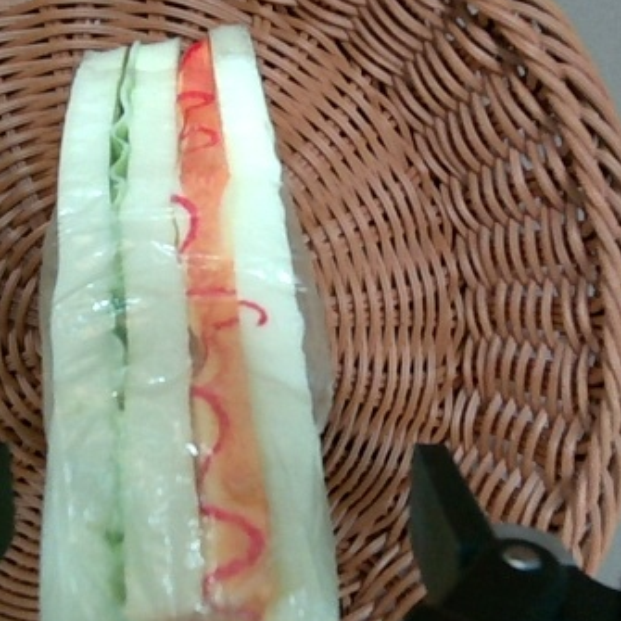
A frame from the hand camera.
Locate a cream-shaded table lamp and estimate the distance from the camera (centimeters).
Not visible
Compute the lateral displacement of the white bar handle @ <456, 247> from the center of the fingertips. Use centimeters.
Not visible
